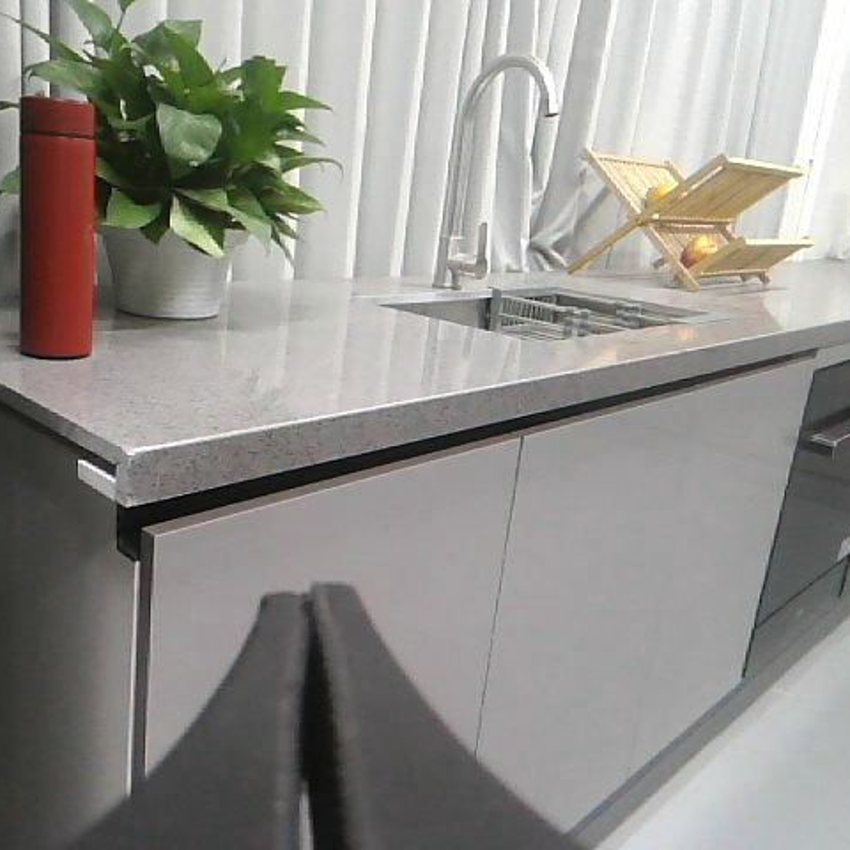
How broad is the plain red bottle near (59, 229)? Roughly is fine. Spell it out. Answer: seven centimetres
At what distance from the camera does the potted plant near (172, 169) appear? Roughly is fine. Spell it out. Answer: one hundred centimetres
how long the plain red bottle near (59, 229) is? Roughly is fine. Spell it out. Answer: twenty-four centimetres
